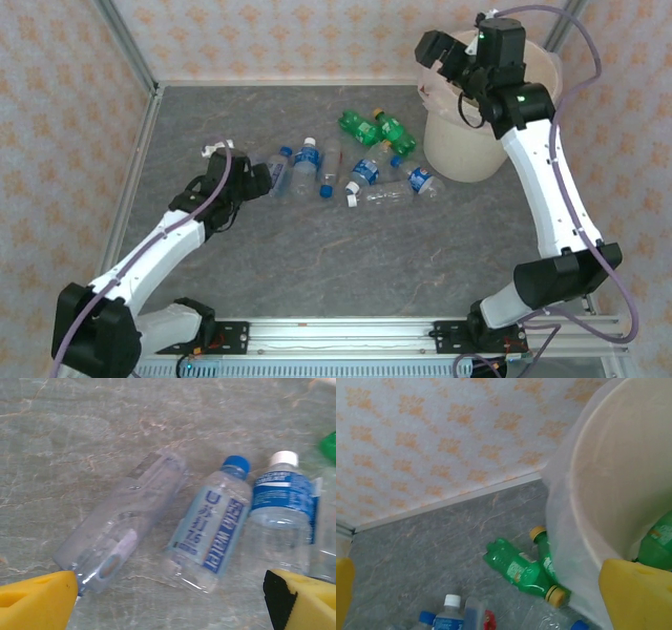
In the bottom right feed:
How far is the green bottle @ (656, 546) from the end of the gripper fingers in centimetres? 35.4
